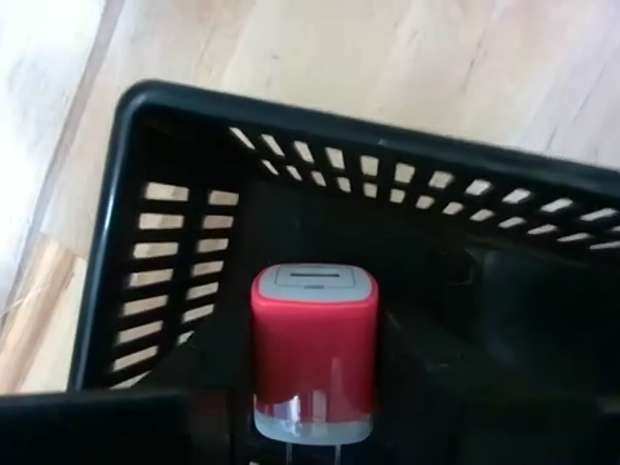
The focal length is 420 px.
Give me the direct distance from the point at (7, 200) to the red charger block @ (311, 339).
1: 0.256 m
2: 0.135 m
2
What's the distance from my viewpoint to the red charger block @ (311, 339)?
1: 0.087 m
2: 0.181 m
1
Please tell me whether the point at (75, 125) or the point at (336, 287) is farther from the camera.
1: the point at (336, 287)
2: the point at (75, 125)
2
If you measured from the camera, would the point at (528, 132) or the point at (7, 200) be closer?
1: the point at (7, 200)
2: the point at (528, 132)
2
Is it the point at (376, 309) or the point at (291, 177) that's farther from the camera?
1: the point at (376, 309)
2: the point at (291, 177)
2
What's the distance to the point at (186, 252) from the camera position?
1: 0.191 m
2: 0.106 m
2
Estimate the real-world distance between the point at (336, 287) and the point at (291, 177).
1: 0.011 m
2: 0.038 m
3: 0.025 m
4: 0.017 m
2
